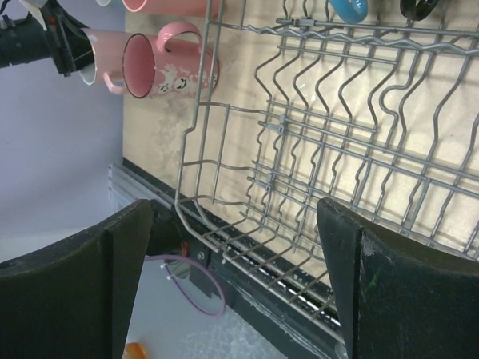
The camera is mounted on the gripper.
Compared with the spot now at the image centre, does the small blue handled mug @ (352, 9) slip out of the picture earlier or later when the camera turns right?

Later

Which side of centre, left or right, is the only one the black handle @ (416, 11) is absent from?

Left

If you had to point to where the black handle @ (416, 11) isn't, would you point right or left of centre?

Left

